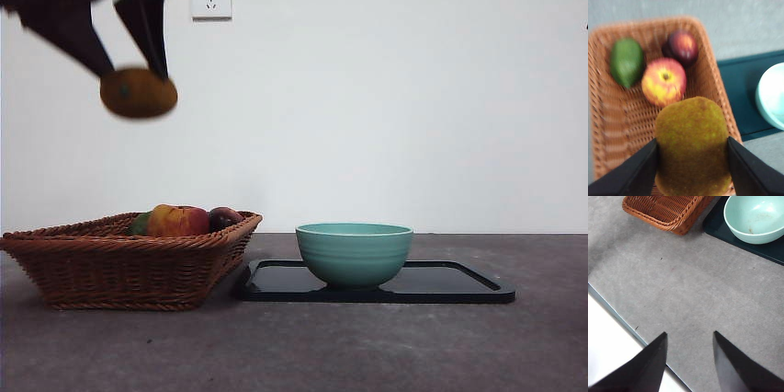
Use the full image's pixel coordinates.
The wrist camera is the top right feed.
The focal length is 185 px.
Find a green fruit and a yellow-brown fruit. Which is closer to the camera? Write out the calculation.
Green fruit: at (626, 61), depth: about 28.5 cm
Yellow-brown fruit: at (692, 143), depth: about 10.9 cm
Compare the depths: 10.9 < 28.5
Closer to the camera: yellow-brown fruit
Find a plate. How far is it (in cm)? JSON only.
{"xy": [740, 93], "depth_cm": 36.0}
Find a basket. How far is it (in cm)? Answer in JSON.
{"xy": [605, 122], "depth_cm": 26.4}
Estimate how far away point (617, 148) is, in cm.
27.2
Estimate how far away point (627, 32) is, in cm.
31.2
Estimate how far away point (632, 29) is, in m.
0.311
